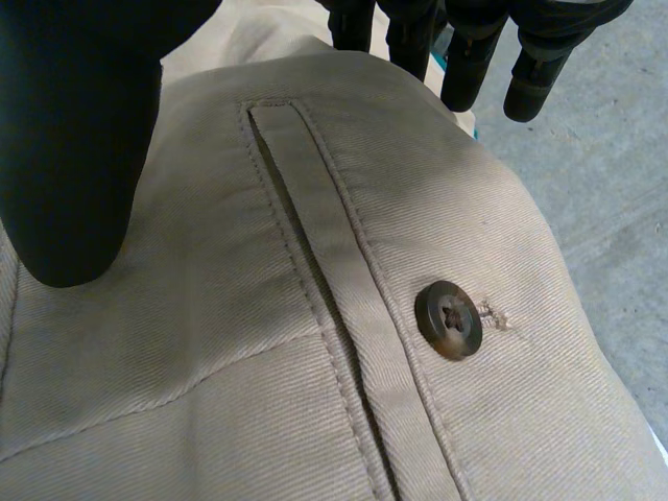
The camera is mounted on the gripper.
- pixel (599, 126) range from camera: 0.620 m.
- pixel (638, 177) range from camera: 0.578 m.
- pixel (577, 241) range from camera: 0.619 m.
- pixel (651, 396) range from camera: 0.534 m.
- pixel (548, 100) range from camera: 0.680 m.
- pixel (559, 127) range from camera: 0.659 m.
